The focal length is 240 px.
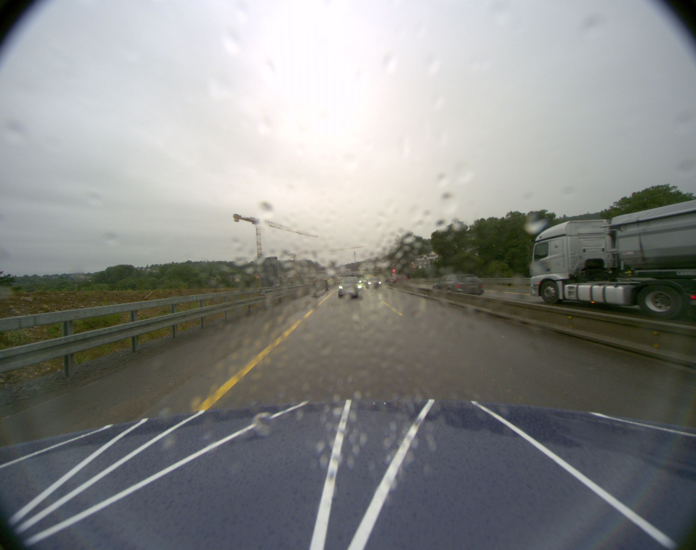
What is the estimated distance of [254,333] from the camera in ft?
24.8

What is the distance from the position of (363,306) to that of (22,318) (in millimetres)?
13312

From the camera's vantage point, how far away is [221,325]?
9.51 meters

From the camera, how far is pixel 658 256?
23.6ft

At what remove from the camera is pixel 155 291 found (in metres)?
16.8

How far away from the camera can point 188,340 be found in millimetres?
7195

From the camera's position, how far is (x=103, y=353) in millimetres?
4584

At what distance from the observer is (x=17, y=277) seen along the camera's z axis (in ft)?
189

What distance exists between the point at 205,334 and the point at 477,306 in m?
9.79

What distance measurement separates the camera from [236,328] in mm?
8521

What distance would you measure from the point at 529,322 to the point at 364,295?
14124mm

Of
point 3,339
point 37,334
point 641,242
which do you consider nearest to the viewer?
point 3,339

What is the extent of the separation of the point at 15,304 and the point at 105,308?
2483 millimetres

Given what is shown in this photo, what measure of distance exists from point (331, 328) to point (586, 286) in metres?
10.0

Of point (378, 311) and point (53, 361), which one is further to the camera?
point (378, 311)

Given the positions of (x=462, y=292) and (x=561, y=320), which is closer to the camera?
(x=561, y=320)

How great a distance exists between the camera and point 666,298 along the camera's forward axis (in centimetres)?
712

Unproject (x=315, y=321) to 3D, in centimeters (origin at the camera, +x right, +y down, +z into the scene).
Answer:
(-128, 165, 929)

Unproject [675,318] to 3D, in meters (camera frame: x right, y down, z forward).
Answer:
(9.03, 1.14, 6.77)

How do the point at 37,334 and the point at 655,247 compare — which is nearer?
the point at 37,334

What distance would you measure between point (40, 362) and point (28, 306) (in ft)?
32.0

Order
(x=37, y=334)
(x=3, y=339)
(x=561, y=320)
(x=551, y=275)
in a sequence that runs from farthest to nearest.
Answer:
(x=551, y=275), (x=561, y=320), (x=37, y=334), (x=3, y=339)

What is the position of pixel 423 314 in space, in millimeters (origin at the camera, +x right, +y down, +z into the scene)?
(2989, 1475, 9875)
